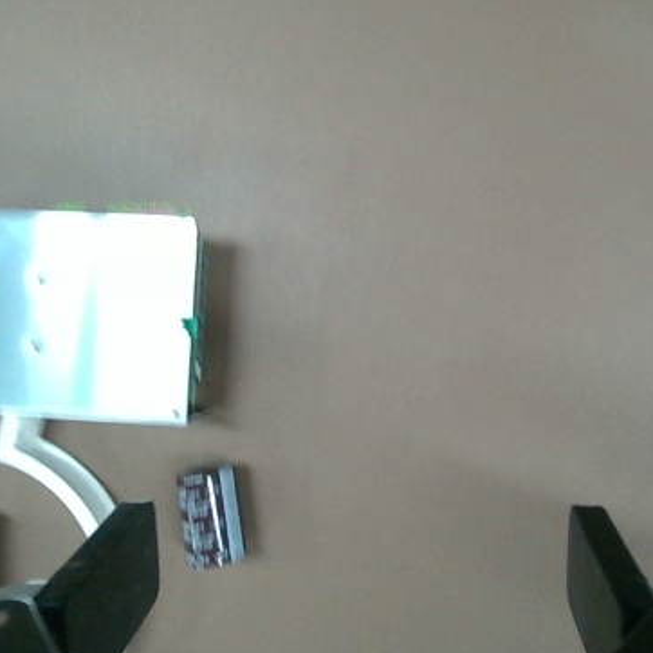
<question>what in-plane offset gets the end effector aligned with the metal plate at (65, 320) in the wrist cam view
Use inches.</question>
<answer>left 6.2 inches / up 1.0 inches</answer>
<question>How far should I advance the hand so its fingertips are level with the metal plate? Use inches.</question>
<answer>around 7.1 inches</answer>
